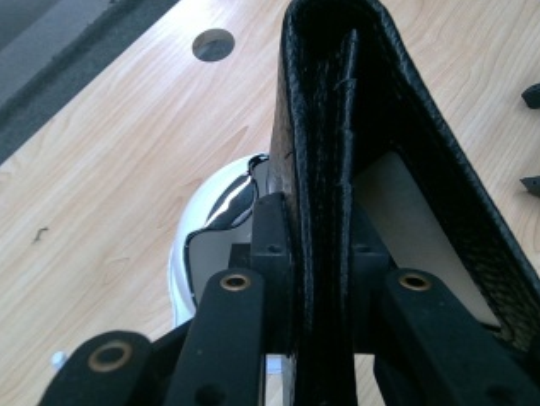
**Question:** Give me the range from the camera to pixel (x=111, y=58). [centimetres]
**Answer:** Approximately 118.3 cm

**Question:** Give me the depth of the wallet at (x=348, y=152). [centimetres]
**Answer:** Approximately 8.2 cm

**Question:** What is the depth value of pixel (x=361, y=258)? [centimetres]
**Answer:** Approximately 8.0 cm

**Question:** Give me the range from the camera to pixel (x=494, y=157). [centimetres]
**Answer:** Approximately 33.8 cm

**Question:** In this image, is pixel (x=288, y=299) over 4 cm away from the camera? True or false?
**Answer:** True

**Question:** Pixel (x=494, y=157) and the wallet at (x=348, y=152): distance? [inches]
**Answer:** Approximately 12.6 in

